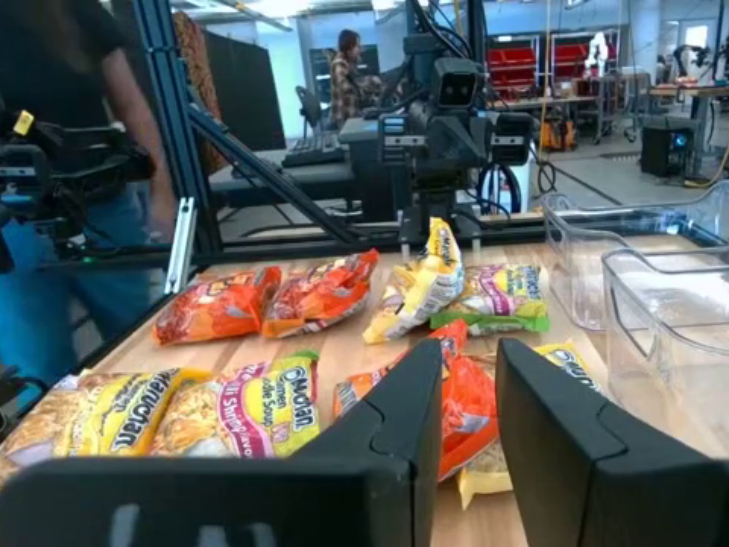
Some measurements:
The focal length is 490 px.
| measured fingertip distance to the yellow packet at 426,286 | 37 cm |
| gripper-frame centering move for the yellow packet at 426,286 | 1 cm to the left; 12 cm down |
